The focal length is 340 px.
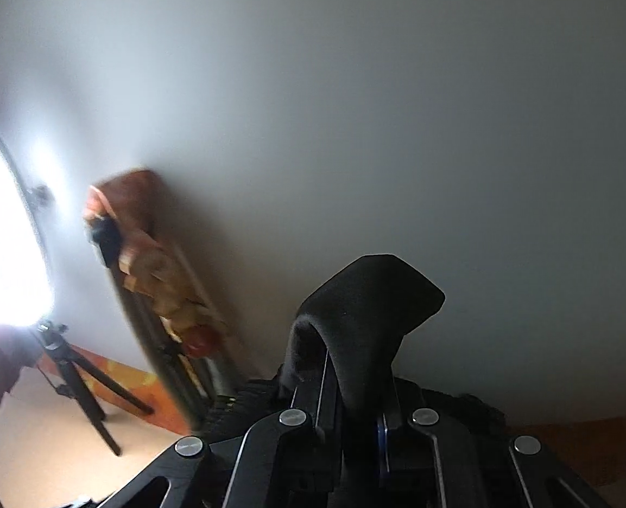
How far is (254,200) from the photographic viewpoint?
0.23 m

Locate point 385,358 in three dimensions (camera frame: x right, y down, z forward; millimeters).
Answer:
(23, 34, 102)

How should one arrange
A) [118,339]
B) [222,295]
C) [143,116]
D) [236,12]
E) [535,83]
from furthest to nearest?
[118,339], [222,295], [143,116], [236,12], [535,83]

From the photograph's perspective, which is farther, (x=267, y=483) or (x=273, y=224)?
(x=273, y=224)

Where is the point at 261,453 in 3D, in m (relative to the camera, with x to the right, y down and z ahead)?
(-0.013, 0.045, 0.065)

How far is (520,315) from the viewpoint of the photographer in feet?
0.69

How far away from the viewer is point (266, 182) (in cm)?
22.3

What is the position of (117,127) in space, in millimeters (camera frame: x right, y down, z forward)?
(-170, -108, 237)

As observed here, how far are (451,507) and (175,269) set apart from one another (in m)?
0.25

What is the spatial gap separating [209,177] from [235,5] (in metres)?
0.12

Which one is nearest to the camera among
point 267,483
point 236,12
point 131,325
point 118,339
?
point 267,483

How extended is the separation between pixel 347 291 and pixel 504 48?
5.90 inches

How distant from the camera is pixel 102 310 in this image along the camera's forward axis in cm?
42.6

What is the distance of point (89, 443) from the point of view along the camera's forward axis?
37.0 centimetres

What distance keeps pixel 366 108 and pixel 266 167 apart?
0.254ft

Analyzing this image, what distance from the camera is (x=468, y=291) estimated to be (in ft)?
0.71

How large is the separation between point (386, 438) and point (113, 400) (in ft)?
1.80

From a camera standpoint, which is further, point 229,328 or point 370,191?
point 229,328

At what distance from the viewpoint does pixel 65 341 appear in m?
0.33

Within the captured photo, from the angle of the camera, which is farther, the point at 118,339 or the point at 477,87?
the point at 118,339

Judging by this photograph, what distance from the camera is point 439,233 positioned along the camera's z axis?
20.1 cm

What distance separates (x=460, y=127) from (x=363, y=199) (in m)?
0.07

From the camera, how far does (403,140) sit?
0.18 meters
